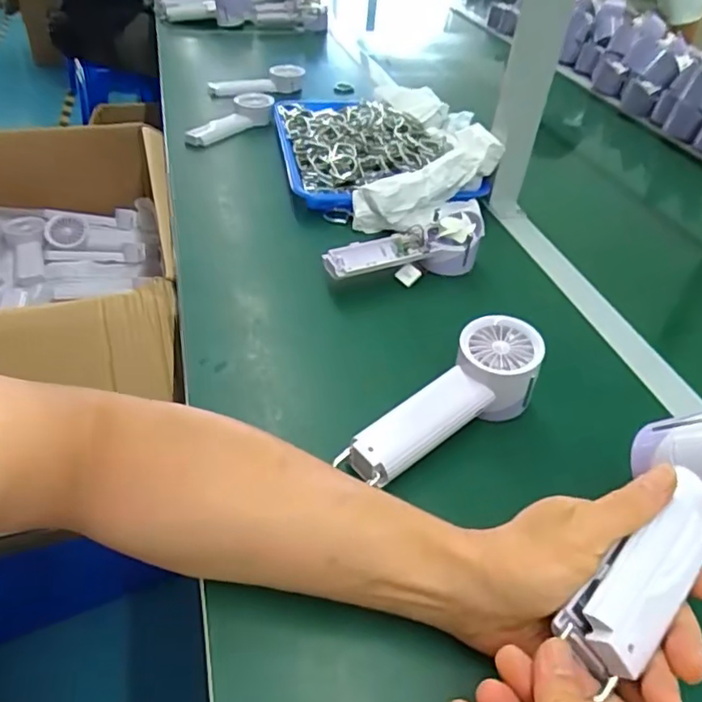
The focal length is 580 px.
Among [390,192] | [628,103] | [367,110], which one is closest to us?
[390,192]

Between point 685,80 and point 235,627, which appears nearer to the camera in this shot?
point 235,627

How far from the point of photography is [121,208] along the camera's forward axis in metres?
0.983

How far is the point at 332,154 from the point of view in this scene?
2.583ft

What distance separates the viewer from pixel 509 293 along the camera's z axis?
635mm

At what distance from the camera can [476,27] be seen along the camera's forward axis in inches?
71.00

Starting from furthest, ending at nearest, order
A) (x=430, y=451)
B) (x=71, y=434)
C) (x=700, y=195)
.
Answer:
(x=700, y=195), (x=430, y=451), (x=71, y=434)

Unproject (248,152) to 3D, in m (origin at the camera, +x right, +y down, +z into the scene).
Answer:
(-0.151, -0.290, 0.851)

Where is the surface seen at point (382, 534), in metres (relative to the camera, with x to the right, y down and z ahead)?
(0.017, 0.101, 0.320)

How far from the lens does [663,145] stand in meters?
1.098

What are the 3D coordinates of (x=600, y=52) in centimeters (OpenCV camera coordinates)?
(53.6, -64.1, 128.1)

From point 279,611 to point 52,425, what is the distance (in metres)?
0.171

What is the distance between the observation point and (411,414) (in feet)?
1.416

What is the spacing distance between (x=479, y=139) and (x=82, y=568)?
0.999 meters

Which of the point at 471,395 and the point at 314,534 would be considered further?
the point at 471,395

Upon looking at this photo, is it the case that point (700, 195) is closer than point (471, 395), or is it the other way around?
point (471, 395)

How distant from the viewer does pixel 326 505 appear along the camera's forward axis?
0.327m

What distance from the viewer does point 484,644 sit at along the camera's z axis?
32.5 cm

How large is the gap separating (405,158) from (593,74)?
76.6cm

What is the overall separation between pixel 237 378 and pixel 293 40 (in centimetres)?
128.1

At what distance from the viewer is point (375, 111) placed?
845mm

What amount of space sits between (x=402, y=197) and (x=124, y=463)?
48.3cm

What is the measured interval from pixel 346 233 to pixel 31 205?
594 millimetres
